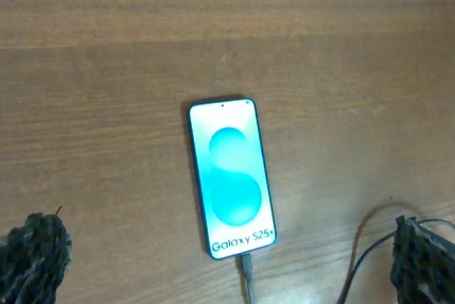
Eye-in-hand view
Q1. How far forward of the tool tip is the phone at [230, 168], along the tool axis?
Options: 22.8 cm | 11.1 cm
A1. 22.8 cm

Q2. What's the left-right separation from the fingertips to the phone at [230, 168]?
A2. left by 0.6 cm

